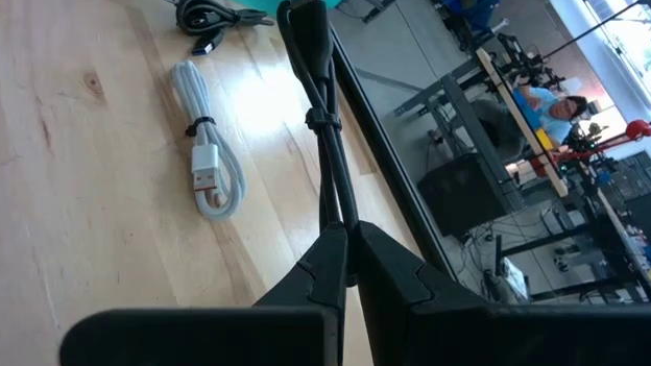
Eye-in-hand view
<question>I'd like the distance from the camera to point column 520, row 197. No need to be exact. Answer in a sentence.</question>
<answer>Measured from the camera, point column 520, row 197 is 2.42 metres away.</answer>
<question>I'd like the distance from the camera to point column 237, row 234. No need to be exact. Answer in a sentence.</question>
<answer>Measured from the camera, point column 237, row 234 is 0.21 metres away.</answer>
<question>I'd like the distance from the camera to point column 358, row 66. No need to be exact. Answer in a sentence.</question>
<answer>Measured from the camera, point column 358, row 66 is 2.71 metres away.</answer>
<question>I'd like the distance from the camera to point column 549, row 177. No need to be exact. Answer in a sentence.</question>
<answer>Measured from the camera, point column 549, row 177 is 2.35 metres away.</answer>
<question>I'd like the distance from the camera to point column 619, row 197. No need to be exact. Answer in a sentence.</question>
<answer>Measured from the camera, point column 619, row 197 is 2.52 metres away.</answer>
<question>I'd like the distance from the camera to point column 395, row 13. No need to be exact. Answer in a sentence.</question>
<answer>Measured from the camera, point column 395, row 13 is 4.26 metres away.</answer>
